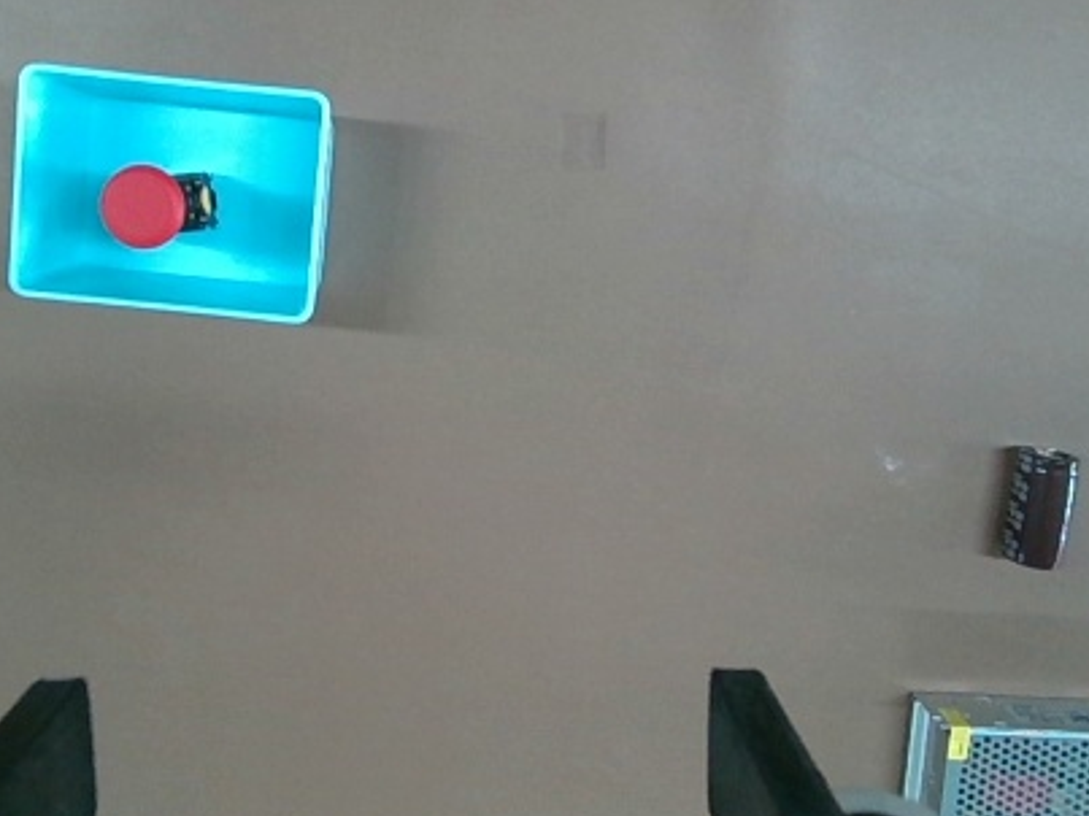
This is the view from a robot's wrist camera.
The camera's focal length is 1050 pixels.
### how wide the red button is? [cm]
roughly 3.8 centimeters

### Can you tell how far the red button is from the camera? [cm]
roughly 48.4 centimeters

